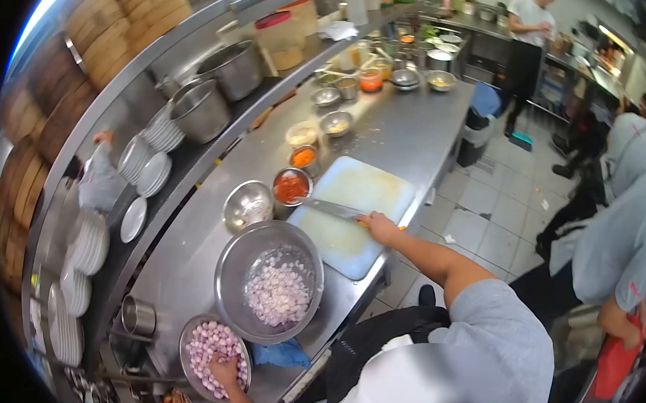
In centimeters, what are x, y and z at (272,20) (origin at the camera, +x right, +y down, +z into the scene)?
(-13.7, -44.5, 43.0)

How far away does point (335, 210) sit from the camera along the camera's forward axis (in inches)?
30.75

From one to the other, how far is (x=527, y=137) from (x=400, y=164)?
171.9 cm

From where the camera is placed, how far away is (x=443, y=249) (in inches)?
16.75

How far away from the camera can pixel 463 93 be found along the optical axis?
1009mm

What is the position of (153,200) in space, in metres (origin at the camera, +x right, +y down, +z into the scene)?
(-0.368, 0.002, 0.397)

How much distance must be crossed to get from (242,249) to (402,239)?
517 mm

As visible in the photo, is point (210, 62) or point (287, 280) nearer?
point (210, 62)

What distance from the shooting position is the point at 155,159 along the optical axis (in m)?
0.415

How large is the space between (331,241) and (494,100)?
1492 mm

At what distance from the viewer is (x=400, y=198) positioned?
73.5 centimetres

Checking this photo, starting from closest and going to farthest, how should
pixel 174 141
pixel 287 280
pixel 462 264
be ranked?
pixel 462 264 → pixel 174 141 → pixel 287 280

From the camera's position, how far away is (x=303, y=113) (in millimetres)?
1204

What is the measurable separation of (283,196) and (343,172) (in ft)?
0.817

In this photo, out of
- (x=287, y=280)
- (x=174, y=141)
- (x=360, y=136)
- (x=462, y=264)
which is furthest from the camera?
(x=360, y=136)

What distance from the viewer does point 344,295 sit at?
0.665m

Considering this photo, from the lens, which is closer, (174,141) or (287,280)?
(174,141)

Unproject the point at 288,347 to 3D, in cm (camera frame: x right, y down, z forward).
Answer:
(-11.9, 46.1, 61.4)

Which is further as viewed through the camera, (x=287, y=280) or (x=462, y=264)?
(x=287, y=280)

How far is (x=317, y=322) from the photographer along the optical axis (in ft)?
2.220

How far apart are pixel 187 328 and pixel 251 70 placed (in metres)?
0.834

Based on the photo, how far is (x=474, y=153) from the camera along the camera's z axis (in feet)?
5.113

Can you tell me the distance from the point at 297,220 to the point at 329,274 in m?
0.218
